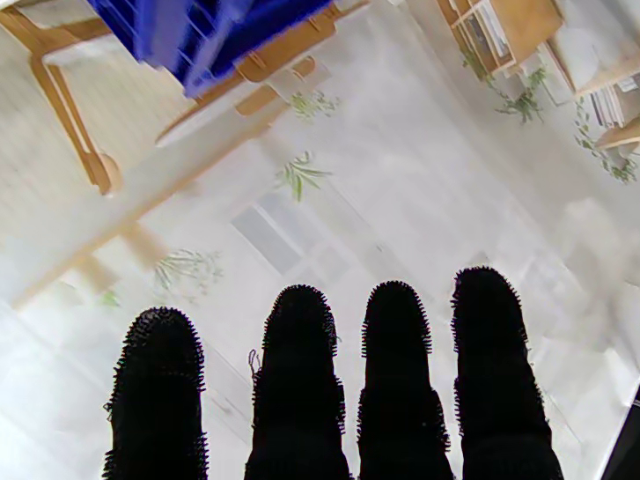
Question: How far into the scene is pixel (x=147, y=236), counting from the camera?
a. 338.6 centimetres
b. 59.8 centimetres
c. 106.6 centimetres
d. 190.0 centimetres
Answer: b

Question: Compute the depth of pixel (x=70, y=266) in camera coordinates.
a. 55.0 centimetres
b. 31.9 centimetres
Answer: a

Question: How far off is pixel (x=590, y=157) from whoever took this picture?
a. 50.9 centimetres
b. 180.4 centimetres
c. 95.8 centimetres
d. 27.0 centimetres
Answer: c

